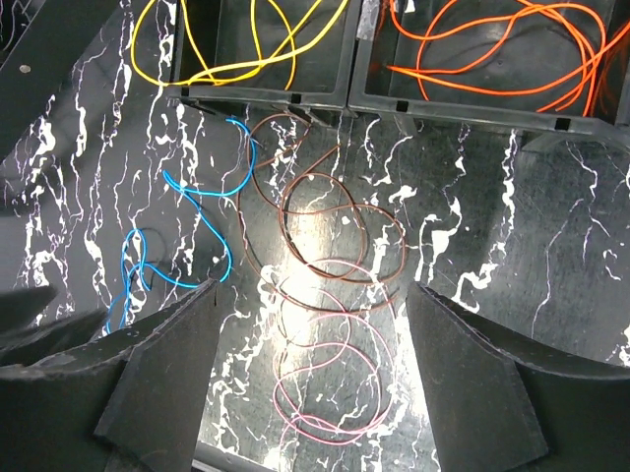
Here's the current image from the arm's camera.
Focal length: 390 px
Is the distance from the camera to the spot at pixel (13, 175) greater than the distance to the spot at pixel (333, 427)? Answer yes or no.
yes

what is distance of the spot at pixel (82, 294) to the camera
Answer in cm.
43.7 centimetres

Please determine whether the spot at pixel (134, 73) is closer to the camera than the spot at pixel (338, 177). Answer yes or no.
no

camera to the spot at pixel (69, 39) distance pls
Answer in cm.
34.3 centimetres

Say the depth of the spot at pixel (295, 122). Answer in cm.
34.0 centimetres

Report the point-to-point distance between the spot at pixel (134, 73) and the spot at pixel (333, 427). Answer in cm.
39.9 centimetres

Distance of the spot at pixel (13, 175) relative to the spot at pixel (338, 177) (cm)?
40.1 centimetres

